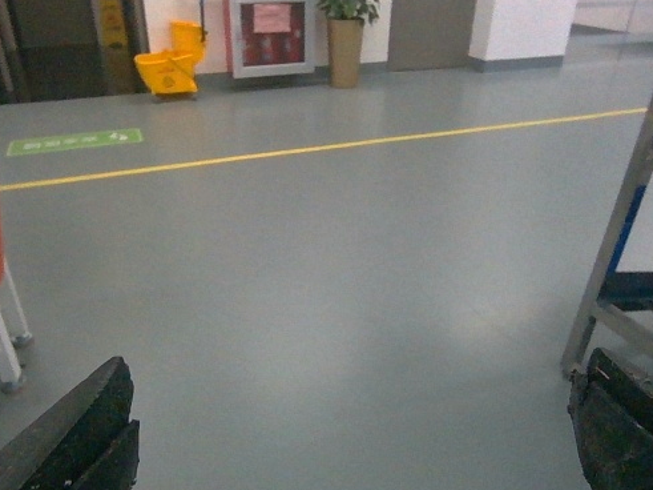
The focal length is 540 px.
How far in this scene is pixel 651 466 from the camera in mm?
78

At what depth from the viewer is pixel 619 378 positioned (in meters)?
0.089

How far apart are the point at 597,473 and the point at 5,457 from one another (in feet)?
0.343

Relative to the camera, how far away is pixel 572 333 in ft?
5.037

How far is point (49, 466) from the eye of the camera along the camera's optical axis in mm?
73

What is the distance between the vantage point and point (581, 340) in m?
1.517

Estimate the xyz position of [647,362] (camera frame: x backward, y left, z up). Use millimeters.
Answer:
(-1618, -953, -352)

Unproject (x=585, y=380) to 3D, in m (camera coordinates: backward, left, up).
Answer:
(-0.111, -0.053, -0.028)

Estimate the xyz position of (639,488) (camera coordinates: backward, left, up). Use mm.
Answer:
(-82, -47, -37)

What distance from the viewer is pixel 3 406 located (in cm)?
140.5

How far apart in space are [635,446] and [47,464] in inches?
3.37

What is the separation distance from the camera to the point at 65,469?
7.6cm

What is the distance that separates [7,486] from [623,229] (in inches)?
58.24

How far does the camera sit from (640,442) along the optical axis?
80 millimetres

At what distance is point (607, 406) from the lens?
0.093 meters
